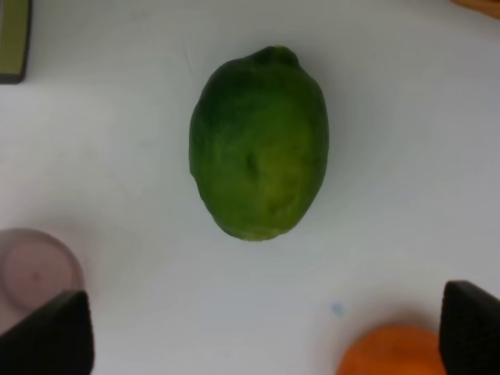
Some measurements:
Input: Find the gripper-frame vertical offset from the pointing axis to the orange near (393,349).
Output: down by 108 millimetres
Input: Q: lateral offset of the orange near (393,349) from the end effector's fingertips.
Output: right by 78 millimetres
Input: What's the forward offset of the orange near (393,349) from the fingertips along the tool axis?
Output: 107 millimetres
